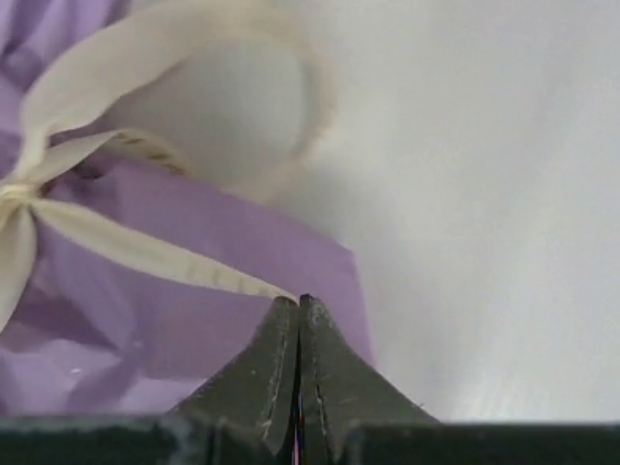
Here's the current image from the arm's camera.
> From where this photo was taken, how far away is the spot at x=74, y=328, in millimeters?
198 millimeters.
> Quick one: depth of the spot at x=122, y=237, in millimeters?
198 millimeters.
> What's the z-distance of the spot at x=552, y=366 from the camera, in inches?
9.9 inches.
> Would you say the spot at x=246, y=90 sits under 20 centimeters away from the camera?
No.
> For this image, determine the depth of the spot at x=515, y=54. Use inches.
10.9 inches.
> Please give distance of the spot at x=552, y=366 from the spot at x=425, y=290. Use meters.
0.061 meters.
